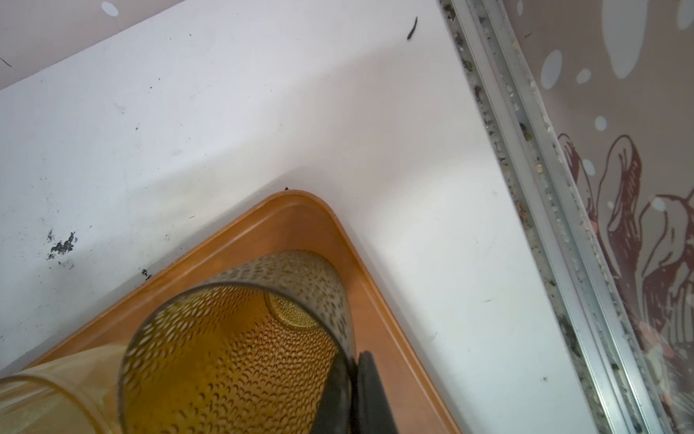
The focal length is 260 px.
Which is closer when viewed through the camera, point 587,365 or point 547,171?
point 587,365

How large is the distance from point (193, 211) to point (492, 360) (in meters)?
0.232

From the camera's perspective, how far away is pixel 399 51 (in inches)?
7.30

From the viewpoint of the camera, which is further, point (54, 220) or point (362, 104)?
point (54, 220)

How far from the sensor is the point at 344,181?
0.188 metres

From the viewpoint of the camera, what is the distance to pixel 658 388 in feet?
0.628

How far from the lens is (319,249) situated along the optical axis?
184mm

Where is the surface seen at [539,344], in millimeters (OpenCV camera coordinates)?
(124, 77, 166)

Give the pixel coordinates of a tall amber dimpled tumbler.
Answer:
[231,370]

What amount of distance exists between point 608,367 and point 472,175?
0.189m

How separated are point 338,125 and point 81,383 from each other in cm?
17.9

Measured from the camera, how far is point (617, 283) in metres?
0.199

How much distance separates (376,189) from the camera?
0.604 feet

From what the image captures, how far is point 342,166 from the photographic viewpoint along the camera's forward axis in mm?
188

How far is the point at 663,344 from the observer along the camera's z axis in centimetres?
17.5

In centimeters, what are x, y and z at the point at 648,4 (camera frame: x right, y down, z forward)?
(14.5, -9.6, 12.1)

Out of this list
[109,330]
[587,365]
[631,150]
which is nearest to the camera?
[631,150]

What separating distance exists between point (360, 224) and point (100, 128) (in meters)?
0.222
